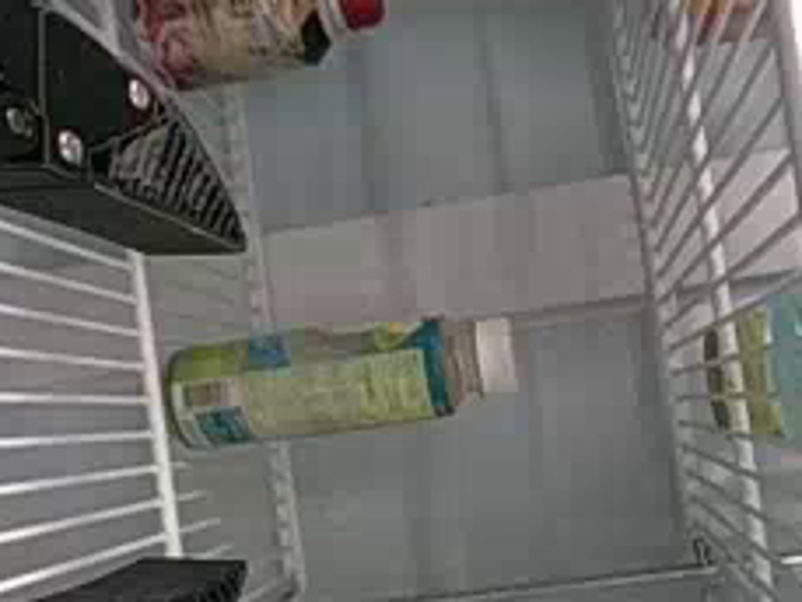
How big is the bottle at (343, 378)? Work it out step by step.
Physical size ~ 17.4 cm
Endpoints: (171, 399), (512, 358)
Size in pixels = sqrt((512 - 171)**2 + (399 - 358)**2) = 343 px
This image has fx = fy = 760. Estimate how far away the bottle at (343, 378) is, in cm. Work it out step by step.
Distance = focal length * physical size / size in pixels = 760 * 17.4 / 343 = 38.6 cm
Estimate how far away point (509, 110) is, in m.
0.546
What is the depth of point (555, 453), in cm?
53.7
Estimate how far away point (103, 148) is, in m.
0.147
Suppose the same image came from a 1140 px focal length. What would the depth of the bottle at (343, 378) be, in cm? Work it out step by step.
Distance = focal length * physical size / size in pixels = 1140 * 17.4 / 343 = 57.8 cm
